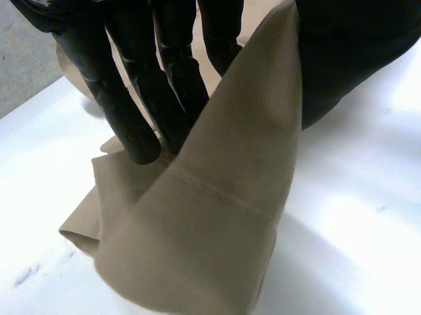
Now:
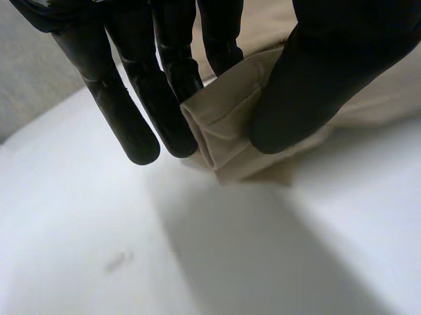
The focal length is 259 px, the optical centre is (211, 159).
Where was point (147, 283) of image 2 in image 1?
[48, 286]
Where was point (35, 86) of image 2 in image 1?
out of view
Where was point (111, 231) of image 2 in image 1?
[21, 252]
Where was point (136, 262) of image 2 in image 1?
[41, 272]
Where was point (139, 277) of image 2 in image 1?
[43, 283]
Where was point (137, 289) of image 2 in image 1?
[40, 292]
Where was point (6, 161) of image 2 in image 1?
out of view
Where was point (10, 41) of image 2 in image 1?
out of view
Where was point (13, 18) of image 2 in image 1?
out of view
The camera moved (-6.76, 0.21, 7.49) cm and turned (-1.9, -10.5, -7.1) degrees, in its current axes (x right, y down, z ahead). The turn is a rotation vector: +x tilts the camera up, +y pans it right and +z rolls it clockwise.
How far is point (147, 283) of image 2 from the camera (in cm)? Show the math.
Same point in image 1: (48, 286)
Lens distortion: small
Corrected for the turn = (48, 286) rotated by (1.9, 10.5, 7.1) degrees = (98, 248)
Disparity in x = 98 - 147 = -49 px
Pixels from centre = 98 - 211 = -113 px
Depth = (focal length · move right - pixels from centre · move ahead) / disparity = (259 · (-6.76) - (-113) · 7.49) / (-49) = (-1750.84 - (-846.37)) / (-49) = -904.47 / (-49) = 18.5 cm
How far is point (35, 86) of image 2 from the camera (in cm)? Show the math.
Same point in image 1: out of view, so can't triangulate
Depth by eye ≈ 60.5 cm
